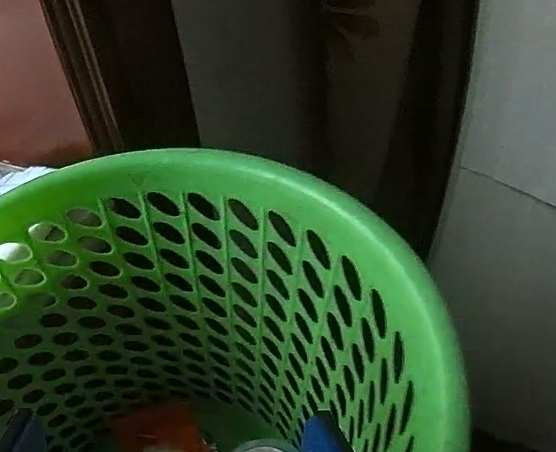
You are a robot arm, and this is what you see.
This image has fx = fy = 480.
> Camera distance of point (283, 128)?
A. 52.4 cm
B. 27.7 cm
A
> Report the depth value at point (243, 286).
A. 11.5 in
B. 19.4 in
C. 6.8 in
A
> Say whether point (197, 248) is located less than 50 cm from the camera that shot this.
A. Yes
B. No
A
